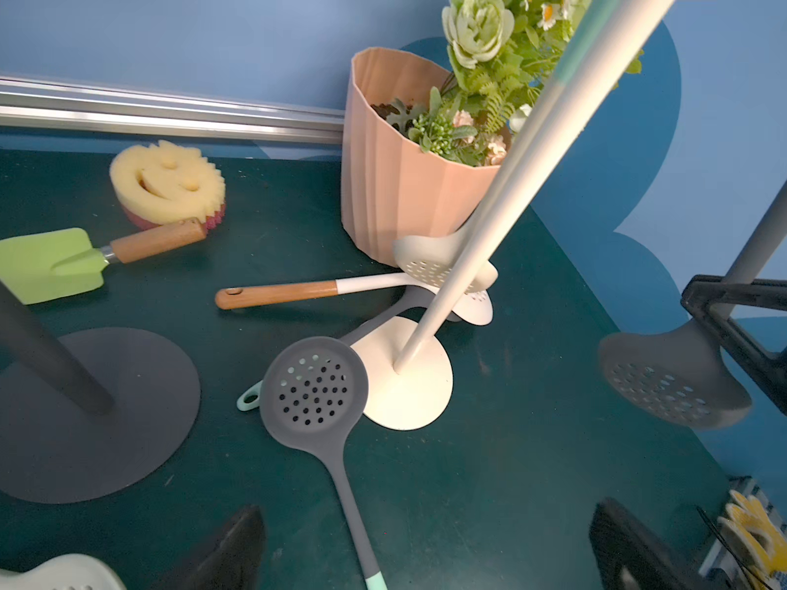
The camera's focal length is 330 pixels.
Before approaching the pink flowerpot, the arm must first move 2.0 centimetres to the left and 4.0 centimetres up.
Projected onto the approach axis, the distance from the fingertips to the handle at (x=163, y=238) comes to 26.7 centimetres.
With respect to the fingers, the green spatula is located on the left.
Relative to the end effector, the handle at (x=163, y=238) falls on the left.
